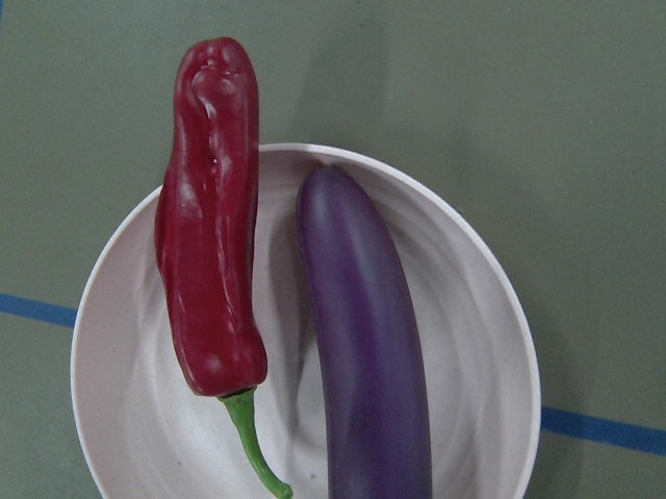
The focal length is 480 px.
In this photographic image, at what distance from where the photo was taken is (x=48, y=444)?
0.260 metres

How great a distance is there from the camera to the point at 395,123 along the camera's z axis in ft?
0.693

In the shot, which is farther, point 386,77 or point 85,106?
point 85,106

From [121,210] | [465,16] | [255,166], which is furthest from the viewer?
[121,210]

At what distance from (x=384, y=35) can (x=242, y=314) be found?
0.442ft

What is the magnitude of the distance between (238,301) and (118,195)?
0.355 feet

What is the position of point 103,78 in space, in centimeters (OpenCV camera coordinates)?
(-11.7, -8.9, 24.7)

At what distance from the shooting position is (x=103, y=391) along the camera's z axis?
0.227m

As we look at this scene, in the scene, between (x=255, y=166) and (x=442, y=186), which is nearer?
(x=255, y=166)

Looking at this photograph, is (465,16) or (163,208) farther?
(465,16)

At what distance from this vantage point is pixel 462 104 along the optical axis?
20.4 centimetres

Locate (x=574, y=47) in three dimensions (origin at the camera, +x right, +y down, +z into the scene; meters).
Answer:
(0.097, -0.082, 0.194)

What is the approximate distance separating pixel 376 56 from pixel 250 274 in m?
0.111

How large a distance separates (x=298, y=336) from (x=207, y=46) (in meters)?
0.124

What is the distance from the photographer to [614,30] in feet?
0.624

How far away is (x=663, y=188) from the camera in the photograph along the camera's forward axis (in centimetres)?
18.7

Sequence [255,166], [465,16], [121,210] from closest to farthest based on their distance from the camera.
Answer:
[255,166], [465,16], [121,210]

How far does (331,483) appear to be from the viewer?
0.178m

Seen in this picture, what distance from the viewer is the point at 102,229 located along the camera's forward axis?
0.816 ft

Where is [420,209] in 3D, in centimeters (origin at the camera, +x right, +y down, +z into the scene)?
(3.4, -1.6, 18.8)

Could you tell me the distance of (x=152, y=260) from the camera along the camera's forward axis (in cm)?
22.4

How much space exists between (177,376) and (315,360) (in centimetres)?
7.1

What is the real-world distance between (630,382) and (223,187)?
17.5cm
